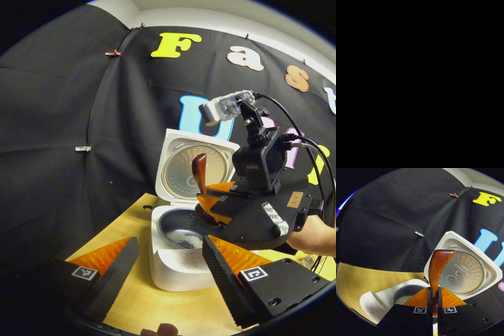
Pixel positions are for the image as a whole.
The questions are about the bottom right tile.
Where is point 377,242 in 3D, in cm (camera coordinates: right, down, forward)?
(-53.9, -13.8, 83.1)

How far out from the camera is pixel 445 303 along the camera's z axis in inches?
2.74

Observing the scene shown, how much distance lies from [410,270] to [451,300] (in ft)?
2.488

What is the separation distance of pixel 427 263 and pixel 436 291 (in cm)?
17.2

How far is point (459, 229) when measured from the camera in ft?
1.705

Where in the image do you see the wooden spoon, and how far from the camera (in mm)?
(437, 266), 97 mm

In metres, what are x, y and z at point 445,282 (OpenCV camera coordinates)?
(0.089, 0.126, 0.245)

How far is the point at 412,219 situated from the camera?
0.787 m

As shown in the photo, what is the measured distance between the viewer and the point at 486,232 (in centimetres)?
37.6

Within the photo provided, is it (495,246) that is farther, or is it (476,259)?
(495,246)

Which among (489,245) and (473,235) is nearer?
(489,245)

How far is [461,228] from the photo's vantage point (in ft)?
1.671

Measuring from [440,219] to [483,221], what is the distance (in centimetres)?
38.3

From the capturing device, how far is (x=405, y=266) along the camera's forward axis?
845 millimetres

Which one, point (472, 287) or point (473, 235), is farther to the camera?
point (473, 235)

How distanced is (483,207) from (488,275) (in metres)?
0.685

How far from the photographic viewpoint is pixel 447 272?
0.766 ft

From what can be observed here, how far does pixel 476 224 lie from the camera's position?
0.428 metres
